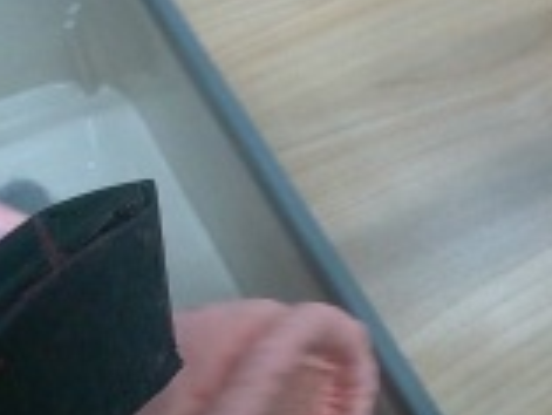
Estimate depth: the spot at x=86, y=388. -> It's roughly 8.0 cm from the lens.
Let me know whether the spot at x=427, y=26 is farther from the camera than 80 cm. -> no
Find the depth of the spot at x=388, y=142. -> 30.2 cm, roughly.
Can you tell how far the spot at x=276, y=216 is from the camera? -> Maybe 18.4 cm.
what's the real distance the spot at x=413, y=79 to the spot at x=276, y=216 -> They're about 15.7 cm apart.
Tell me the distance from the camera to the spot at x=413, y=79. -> 31.9 cm from the camera.
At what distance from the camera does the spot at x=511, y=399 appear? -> Around 24.1 cm.
